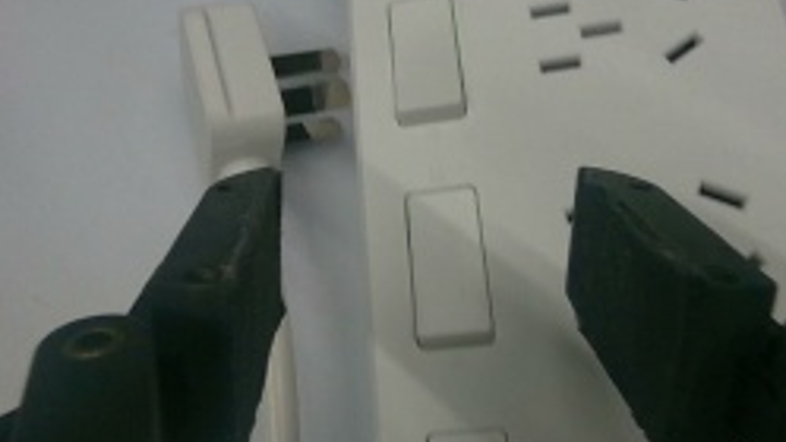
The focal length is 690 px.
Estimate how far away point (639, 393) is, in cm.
7.9
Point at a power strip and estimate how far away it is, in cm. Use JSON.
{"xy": [572, 45], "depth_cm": 13.8}
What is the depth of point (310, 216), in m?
0.165
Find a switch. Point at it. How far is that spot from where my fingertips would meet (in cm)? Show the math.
Where the fingertips would meet: at (419, 219), depth ≈ 11.2 cm
Switch: at (427, 74), depth ≈ 14.2 cm
Ahead = object depth − fingertip depth = 14.2 − 11.2 = 3.0 cm
Right of the fingertips ≈ 0.4 cm
Down from the fingertips ≈ -2.8 cm
Distance = √(ahead² + right² + down²) = √(3.0² + 0.4² + (-2.8)²) = 4.1 cm
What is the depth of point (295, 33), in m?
0.185
